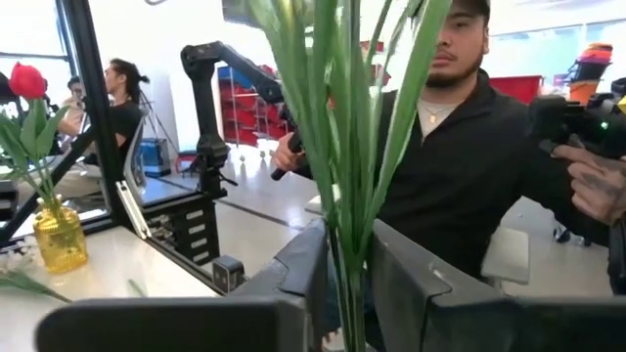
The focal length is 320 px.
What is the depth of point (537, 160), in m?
0.575
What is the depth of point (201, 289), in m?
0.505
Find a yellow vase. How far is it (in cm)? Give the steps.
Pixel: (60, 235)
Opposite edges: (51, 206), (69, 270)
Size in the image = √((69 - 51)² + (270 - 206)²) = 66 px
True size ≈ 11.7 cm
Distance = focal length × true size / size in the image = 320 × 11.7 / 66 = 56.7 cm
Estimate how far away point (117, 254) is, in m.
0.608
